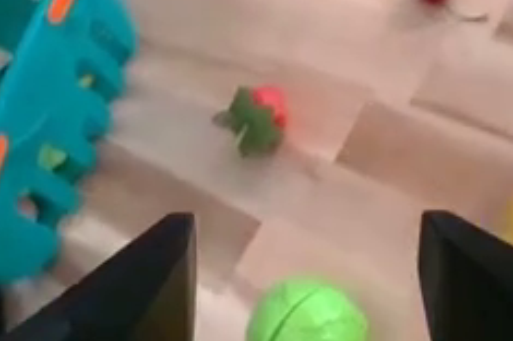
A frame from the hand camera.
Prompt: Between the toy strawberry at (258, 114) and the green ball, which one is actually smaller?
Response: The toy strawberry.

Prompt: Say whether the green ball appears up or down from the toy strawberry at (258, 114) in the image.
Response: Down.

